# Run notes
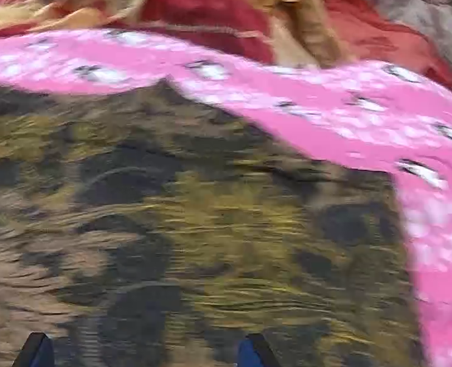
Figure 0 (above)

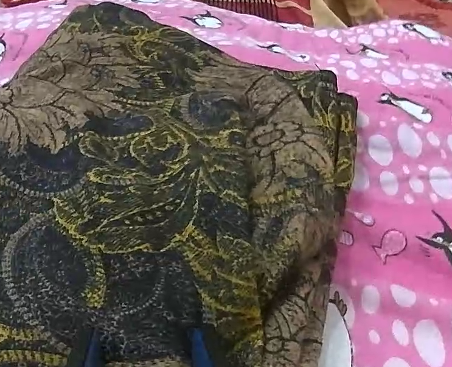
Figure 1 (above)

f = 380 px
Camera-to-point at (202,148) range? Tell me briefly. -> The point at (202,148) sits about 0.17 m away.
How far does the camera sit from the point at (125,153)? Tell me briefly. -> 0.16 m.
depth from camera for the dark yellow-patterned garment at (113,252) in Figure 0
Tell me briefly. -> Its depth is about 0.19 m.
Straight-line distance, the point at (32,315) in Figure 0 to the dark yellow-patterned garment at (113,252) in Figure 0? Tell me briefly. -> approx 0.05 m
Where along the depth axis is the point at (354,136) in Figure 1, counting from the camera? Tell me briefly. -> Depth: 0.22 m.
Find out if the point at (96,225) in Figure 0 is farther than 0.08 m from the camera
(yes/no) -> yes
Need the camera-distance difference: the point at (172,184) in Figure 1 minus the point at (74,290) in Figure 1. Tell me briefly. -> Estimated 0.04 m.
